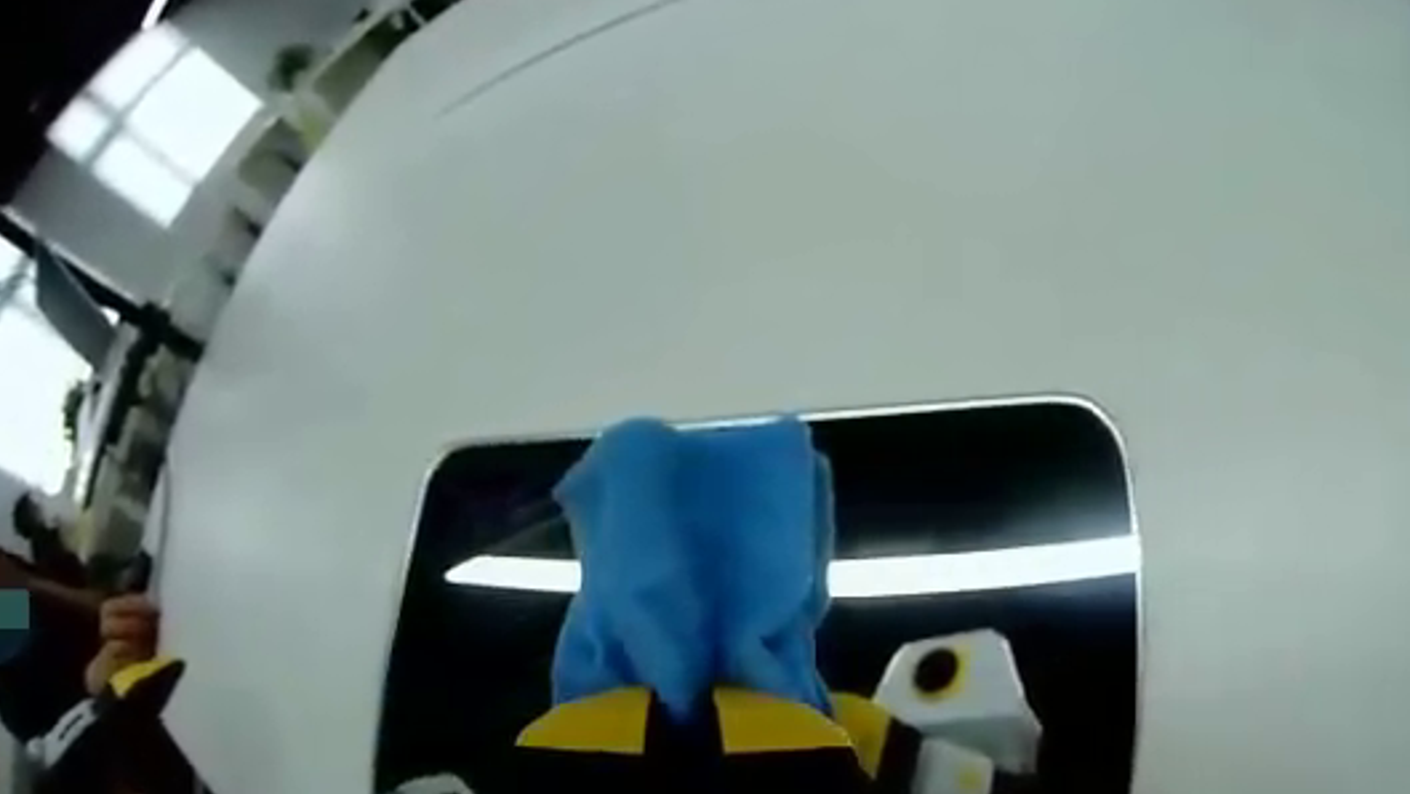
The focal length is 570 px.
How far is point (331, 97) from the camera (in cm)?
273.2
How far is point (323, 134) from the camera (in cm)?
283.7
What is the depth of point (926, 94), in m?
0.183
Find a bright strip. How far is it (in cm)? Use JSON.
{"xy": [1107, 558], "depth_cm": 9.7}
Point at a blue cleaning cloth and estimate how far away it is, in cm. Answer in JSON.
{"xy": [705, 526], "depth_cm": 12.1}
